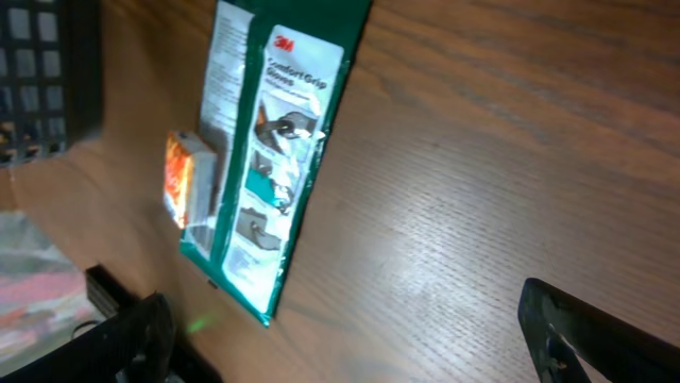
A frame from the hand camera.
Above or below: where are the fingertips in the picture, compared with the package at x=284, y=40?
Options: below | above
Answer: below
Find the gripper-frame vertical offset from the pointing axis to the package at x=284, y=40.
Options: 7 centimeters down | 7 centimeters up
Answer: 7 centimeters up
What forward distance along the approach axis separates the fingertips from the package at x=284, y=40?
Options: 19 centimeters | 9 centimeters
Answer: 19 centimeters
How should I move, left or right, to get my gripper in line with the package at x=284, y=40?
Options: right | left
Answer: left
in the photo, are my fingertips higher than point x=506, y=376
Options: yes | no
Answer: yes
